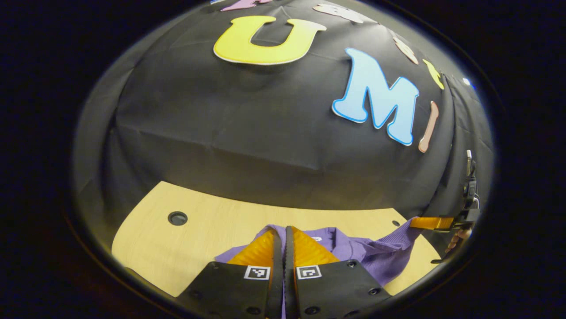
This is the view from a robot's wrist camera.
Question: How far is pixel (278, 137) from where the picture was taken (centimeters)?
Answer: Roughly 38.7 centimetres from the viewpoint.

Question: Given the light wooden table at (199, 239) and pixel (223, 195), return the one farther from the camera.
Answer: Farther: pixel (223, 195)

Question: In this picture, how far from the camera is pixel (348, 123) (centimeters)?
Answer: The camera is 38.2 centimetres from pixel (348, 123).

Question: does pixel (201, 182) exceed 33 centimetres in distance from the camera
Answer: Yes.

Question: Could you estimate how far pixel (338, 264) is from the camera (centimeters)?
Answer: 6.2 centimetres from the camera.

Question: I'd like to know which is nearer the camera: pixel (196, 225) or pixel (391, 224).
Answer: Pixel (196, 225).

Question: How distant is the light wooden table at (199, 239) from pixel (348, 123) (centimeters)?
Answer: Close to 54.2 centimetres.

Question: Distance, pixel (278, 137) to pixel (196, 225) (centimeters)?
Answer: They're about 35.5 centimetres apart.

